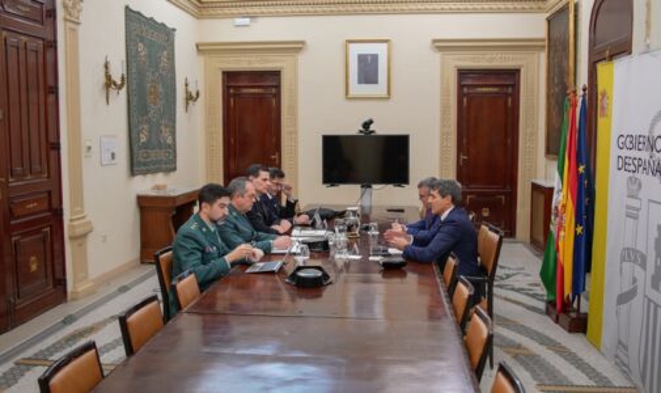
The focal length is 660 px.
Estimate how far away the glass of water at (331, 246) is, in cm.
422.1
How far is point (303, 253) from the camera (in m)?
3.963
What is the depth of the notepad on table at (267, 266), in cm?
370.6
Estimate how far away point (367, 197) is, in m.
7.848
